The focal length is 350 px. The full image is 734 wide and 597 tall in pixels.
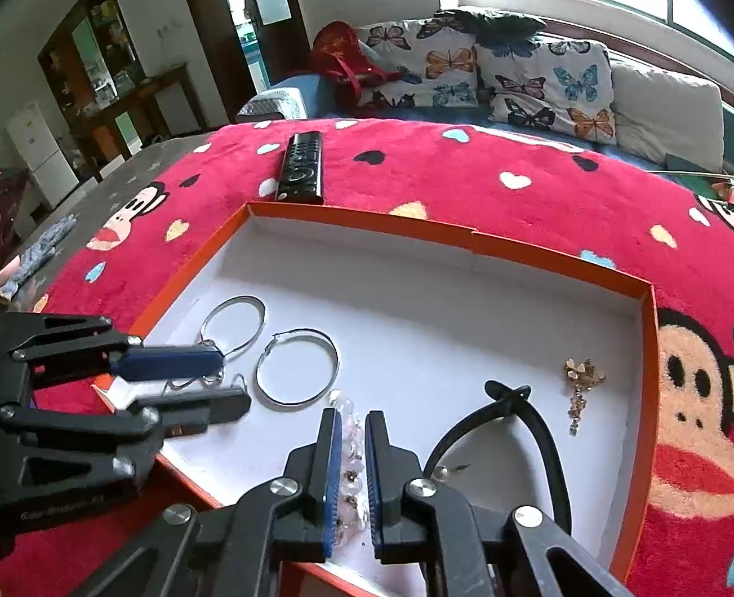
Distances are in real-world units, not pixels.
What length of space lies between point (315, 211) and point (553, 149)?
276mm

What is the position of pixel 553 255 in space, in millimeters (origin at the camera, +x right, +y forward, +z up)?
(107, 177, 27)

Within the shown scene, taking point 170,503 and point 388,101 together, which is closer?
point 170,503

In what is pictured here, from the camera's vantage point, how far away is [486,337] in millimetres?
180

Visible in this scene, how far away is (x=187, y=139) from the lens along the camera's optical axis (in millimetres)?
567

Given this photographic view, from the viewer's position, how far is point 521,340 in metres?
0.175

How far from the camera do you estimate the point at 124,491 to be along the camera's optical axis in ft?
0.236

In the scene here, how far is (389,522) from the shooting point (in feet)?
0.224

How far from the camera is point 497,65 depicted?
1.154 m

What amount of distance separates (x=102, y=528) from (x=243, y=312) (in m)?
0.177

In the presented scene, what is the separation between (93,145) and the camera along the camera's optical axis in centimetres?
271.4

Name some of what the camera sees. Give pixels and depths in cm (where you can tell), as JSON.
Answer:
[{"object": "black headband", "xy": [542, 433], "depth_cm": 12.6}, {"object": "little gold charm", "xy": [583, 384], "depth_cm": 15.1}, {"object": "bead bracelet", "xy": [352, 446]}]

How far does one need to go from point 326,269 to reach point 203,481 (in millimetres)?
154

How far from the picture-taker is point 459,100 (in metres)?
1.300

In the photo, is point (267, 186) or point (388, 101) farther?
point (388, 101)

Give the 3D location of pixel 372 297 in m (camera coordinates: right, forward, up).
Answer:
(0.003, 0.212, 0.000)

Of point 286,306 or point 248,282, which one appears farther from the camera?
point 248,282

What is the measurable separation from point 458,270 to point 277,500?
0.177m
